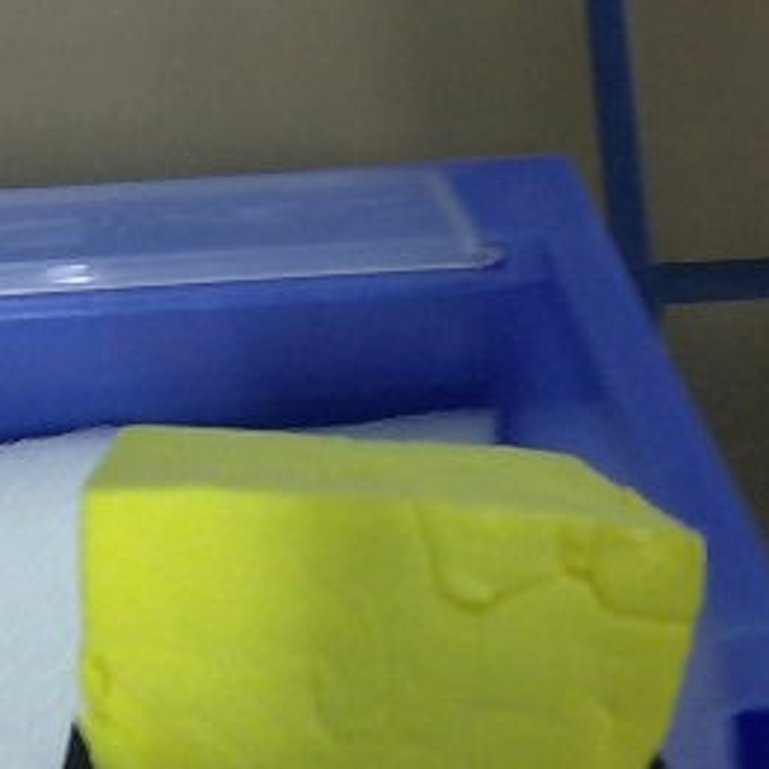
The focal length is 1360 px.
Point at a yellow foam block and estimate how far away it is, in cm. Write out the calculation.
Pixel: (384, 667)
Opposite edges: (83, 715), (667, 715)
Size in the image = 667 - 83 = 584 px
Physical size ~ 5.5 cm
Depth = focal length * physical size / size in the image = 1360 * 5.5 / 584 = 12.8 cm
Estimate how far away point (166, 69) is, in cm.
33.1
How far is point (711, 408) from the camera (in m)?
0.323
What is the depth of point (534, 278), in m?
0.256
